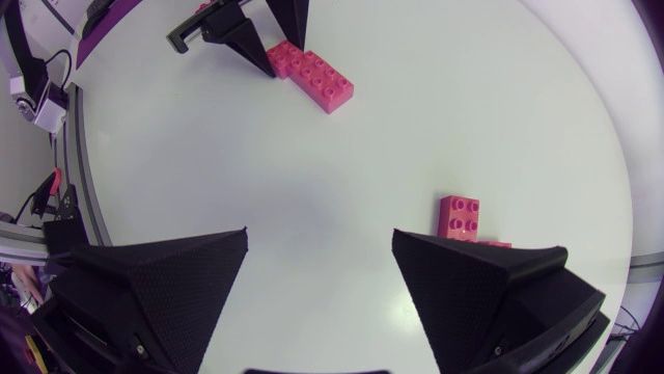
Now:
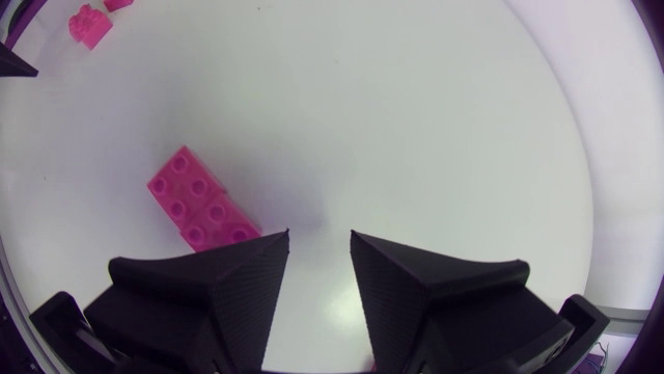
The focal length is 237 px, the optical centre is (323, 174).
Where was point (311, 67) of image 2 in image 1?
[370, 28]
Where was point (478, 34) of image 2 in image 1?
[474, 9]
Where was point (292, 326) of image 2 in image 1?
[375, 156]
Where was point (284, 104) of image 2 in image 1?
[359, 43]
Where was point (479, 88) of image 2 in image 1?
[477, 38]
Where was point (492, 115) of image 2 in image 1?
[489, 52]
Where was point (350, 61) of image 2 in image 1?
[390, 25]
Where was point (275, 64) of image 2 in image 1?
[350, 28]
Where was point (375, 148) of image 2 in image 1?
[411, 61]
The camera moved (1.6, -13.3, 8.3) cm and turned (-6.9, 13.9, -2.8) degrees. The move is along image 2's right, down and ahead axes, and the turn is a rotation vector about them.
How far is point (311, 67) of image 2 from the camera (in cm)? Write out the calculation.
Same point in image 1: (370, 28)
Lens distortion: too large to triangulate
Depth ≈ 14.6 cm
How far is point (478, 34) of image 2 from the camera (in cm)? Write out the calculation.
Same point in image 1: (474, 9)
Lens distortion: too large to triangulate
Depth ≈ 20.0 cm
